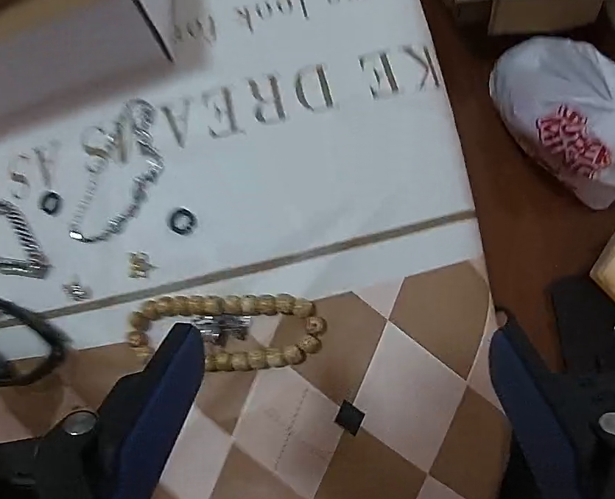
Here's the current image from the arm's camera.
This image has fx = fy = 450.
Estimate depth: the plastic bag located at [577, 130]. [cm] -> The plastic bag located at [577, 130] sits about 49.2 cm away.
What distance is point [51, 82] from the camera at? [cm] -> 23.7 cm, roughly.
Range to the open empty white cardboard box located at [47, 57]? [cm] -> Approximately 21.2 cm.
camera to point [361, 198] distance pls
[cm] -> Maybe 22.6 cm.
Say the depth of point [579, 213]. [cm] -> About 65.2 cm.
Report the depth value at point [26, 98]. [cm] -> Roughly 24.5 cm.
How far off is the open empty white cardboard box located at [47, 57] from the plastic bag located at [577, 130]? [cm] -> Close to 57.1 cm.
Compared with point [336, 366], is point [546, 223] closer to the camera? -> nope
